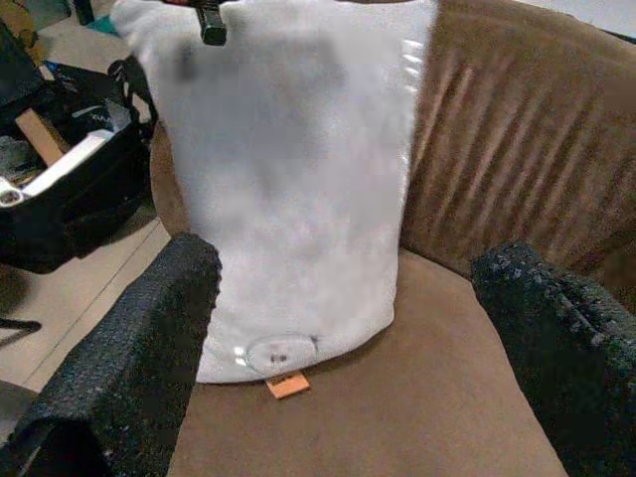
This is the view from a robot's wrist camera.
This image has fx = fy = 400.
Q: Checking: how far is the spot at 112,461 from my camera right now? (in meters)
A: I'd estimate 0.059 m.
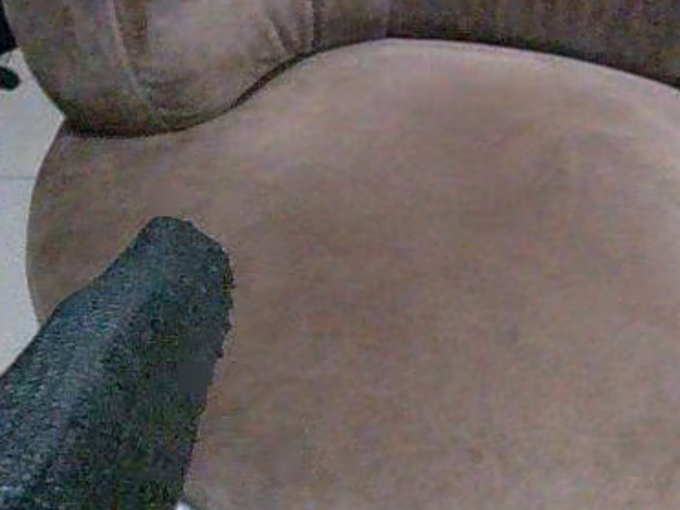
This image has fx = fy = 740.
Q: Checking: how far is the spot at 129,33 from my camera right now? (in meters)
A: I'd estimate 0.525 m.
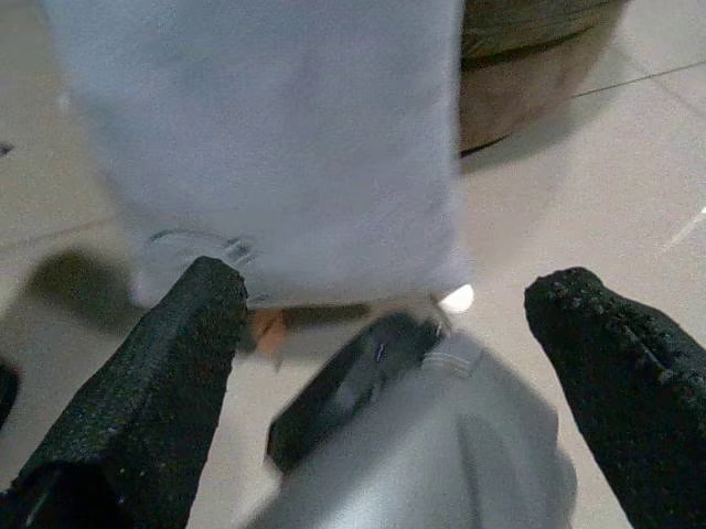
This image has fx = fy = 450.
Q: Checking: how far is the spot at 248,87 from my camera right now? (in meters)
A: I'd estimate 0.231 m.
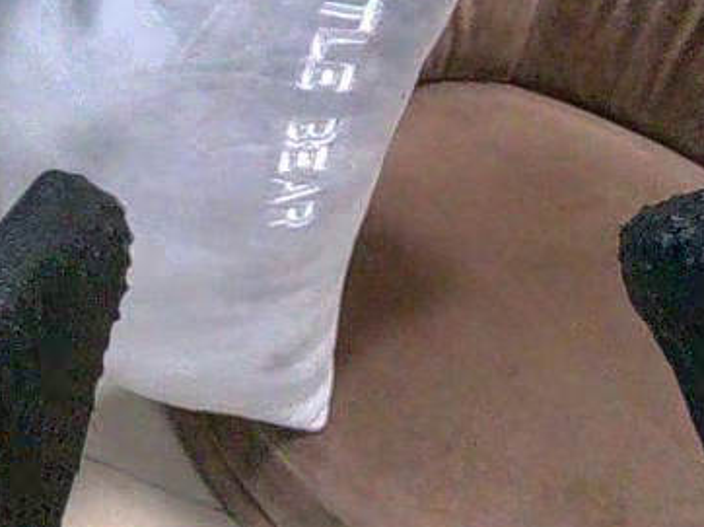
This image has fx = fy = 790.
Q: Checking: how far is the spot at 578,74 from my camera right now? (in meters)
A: I'd estimate 0.821 m.
